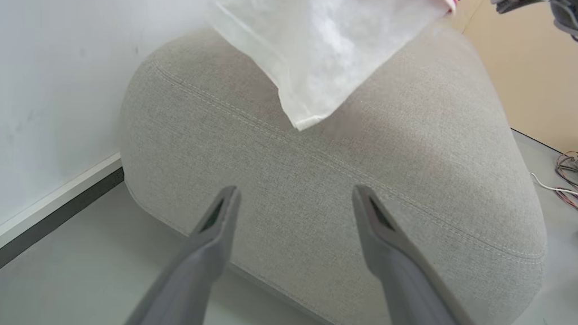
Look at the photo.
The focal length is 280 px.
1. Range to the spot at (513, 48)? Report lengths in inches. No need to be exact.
~50 in
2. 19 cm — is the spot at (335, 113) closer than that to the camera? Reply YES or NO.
NO
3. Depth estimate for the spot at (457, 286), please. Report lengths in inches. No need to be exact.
~11 in
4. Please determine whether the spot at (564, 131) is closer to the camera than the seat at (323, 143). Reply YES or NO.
NO
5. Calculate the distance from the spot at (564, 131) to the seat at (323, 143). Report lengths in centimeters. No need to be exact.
~174 cm
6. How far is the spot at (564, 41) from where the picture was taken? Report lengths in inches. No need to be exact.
~46 in
